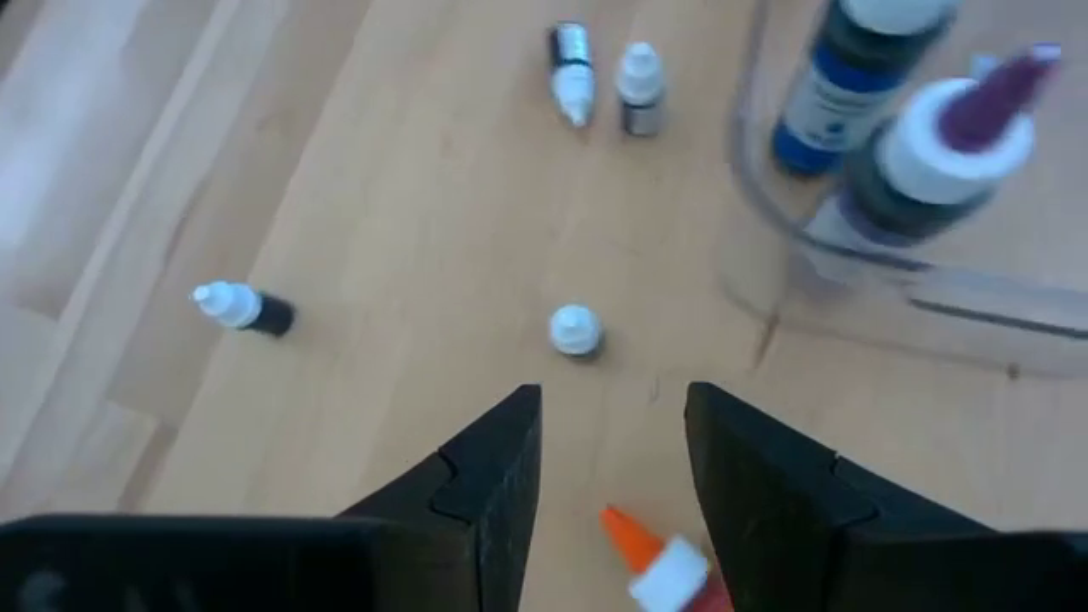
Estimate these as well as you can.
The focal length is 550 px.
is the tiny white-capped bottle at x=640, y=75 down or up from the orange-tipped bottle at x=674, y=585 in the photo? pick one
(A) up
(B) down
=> A
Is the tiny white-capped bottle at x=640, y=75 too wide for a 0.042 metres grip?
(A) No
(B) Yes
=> A
